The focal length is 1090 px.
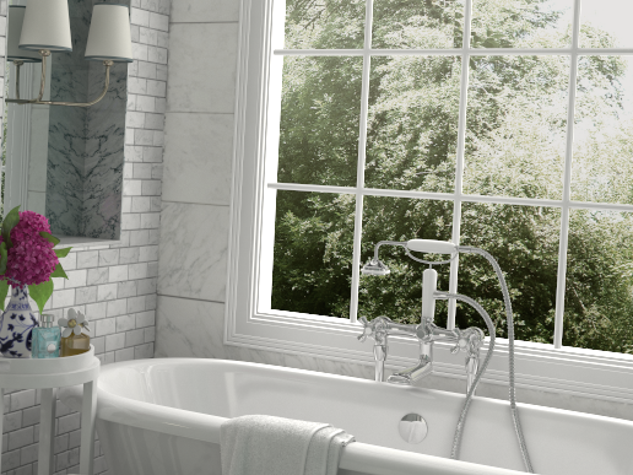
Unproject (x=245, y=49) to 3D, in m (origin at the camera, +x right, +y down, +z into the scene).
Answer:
(-0.28, -0.74, 4.23)

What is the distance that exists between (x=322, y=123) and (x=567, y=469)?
6.53 meters

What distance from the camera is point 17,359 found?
10.0ft

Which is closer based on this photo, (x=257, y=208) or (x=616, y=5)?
(x=257, y=208)

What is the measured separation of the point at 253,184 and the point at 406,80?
5335 millimetres

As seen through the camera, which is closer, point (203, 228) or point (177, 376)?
point (177, 376)

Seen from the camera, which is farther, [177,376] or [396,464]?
[177,376]

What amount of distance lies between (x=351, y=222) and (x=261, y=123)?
17.9 feet

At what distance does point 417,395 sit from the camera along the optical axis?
3.70 metres

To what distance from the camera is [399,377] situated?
3569mm

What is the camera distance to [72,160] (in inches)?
165

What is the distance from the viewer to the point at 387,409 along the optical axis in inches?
147

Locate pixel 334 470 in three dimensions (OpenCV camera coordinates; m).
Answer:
(0.05, 0.61, 2.90)

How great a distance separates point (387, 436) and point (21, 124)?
5.60 ft

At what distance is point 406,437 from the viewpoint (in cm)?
369

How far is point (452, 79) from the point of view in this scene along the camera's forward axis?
9.19 metres

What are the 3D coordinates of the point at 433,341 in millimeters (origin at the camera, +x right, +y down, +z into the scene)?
(401, 357, 3792)

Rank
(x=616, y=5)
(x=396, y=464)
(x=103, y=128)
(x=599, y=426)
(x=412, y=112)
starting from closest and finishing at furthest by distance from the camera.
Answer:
(x=396, y=464), (x=599, y=426), (x=103, y=128), (x=616, y=5), (x=412, y=112)

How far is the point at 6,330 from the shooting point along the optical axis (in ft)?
10.6

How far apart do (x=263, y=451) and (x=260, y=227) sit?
4.68ft

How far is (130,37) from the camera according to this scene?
13.1 feet

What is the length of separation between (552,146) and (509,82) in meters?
0.63

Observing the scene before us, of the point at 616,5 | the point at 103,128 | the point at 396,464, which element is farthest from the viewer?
the point at 616,5
